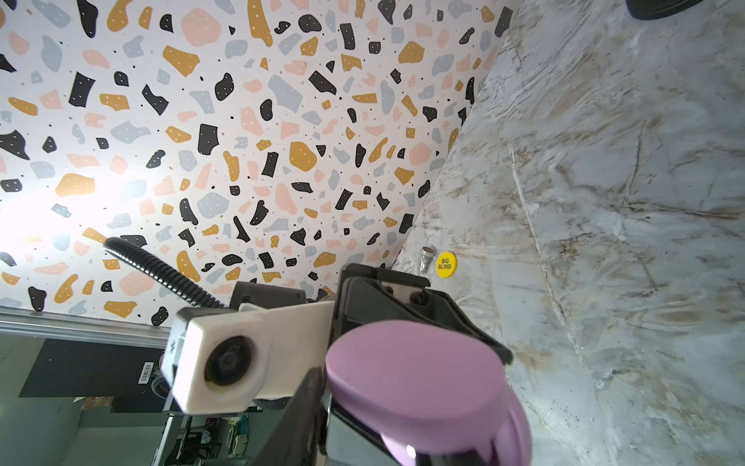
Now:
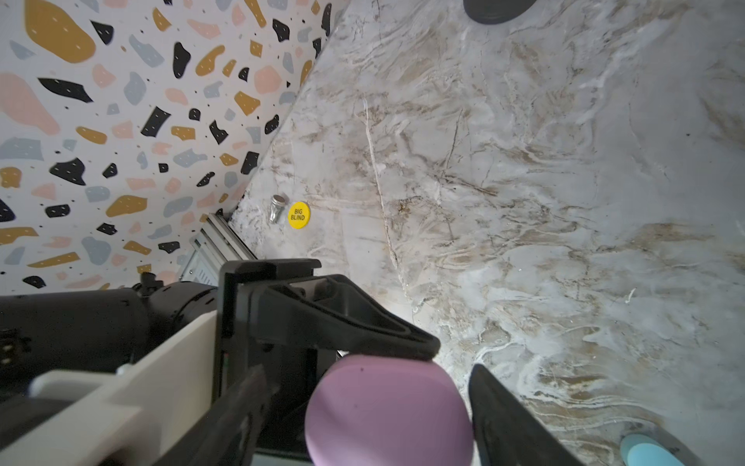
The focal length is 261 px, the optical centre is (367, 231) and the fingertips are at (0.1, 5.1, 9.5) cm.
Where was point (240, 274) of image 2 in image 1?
[348, 271]
